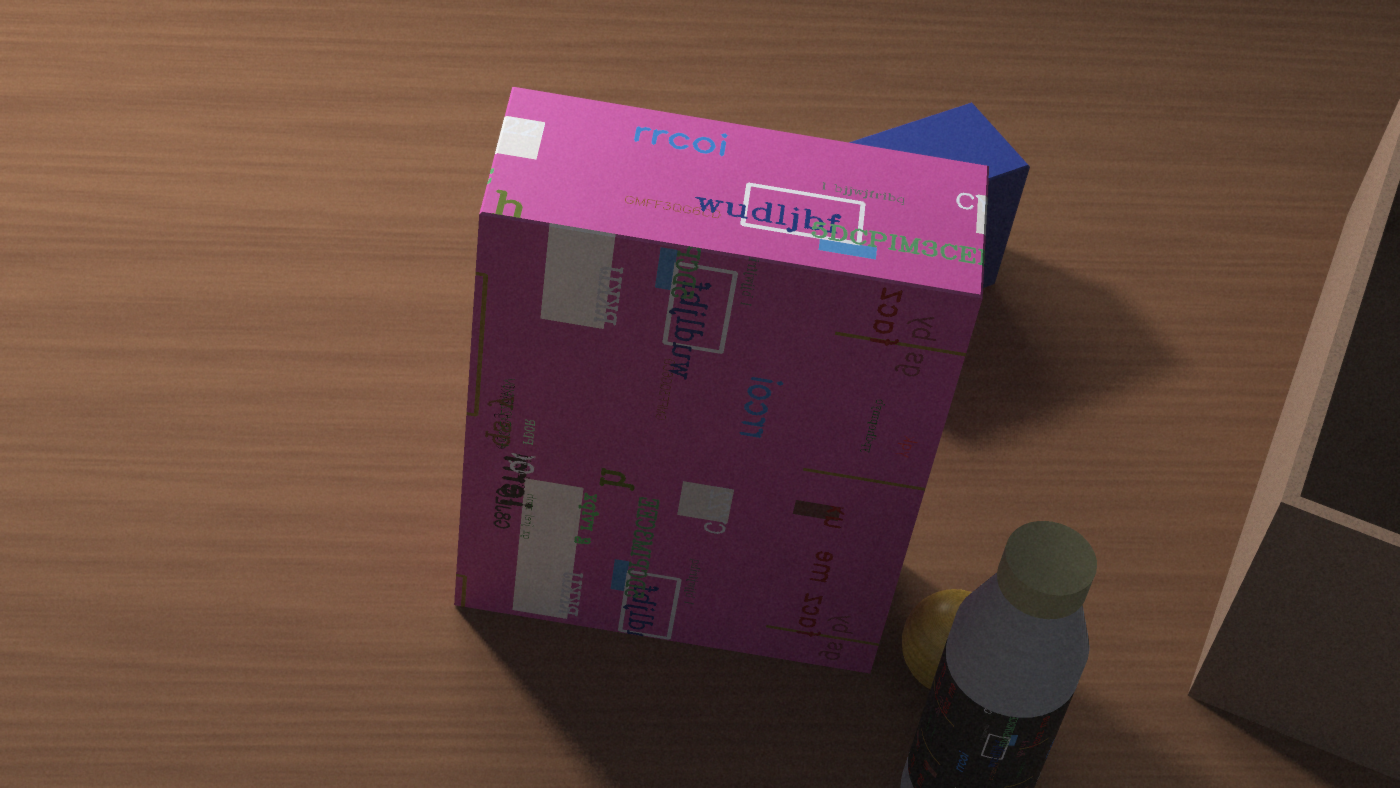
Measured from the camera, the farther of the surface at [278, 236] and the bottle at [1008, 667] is the surface at [278, 236].
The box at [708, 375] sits thirty-one inches from the camera.
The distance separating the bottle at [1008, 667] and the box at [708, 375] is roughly five inches.
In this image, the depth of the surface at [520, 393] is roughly thirty-one inches.
